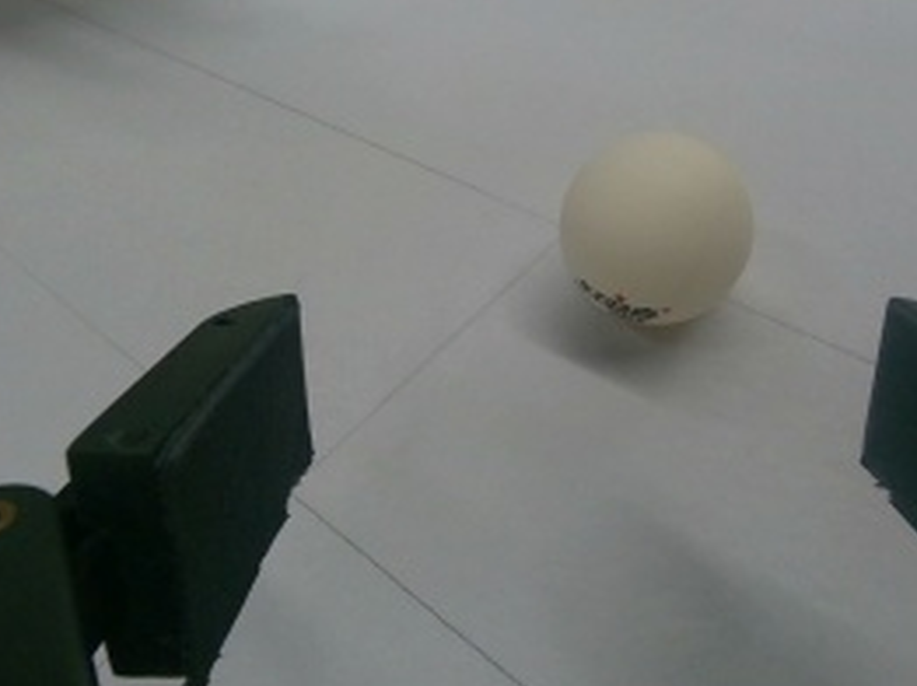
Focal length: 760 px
Query: Could a parallel gripper set to 6.8 cm close around the white ball at column 656, row 218? (yes/no)
Result: yes
Query: distance camera the white ball at column 656, row 218
[centimeters] A rough figure will do.
Result: Roughly 14 cm from the viewpoint.
